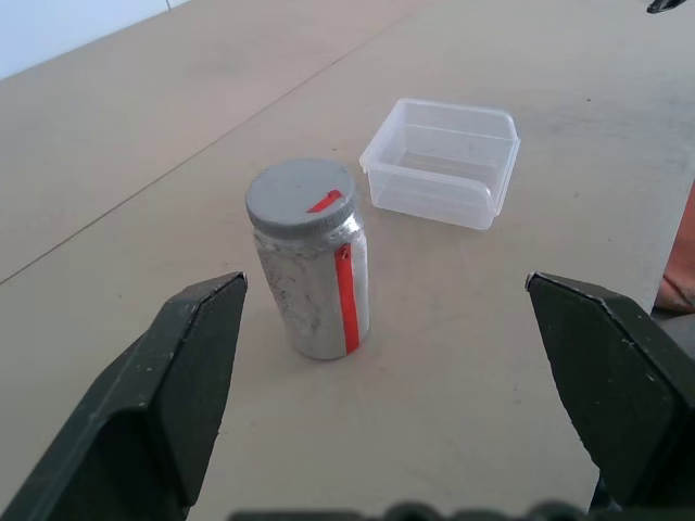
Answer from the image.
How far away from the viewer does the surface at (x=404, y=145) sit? Approximately 368 millimeters.
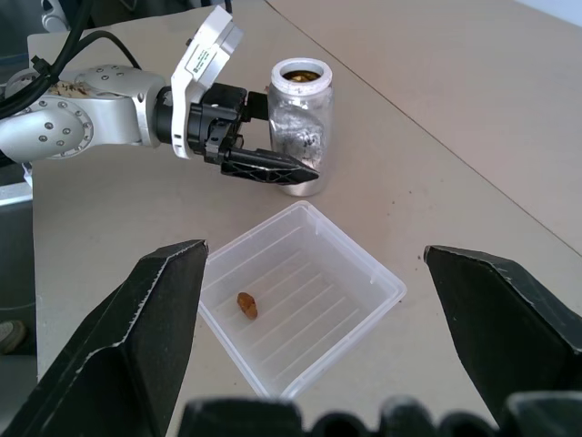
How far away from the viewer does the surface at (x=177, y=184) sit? Approximately 363 millimeters.
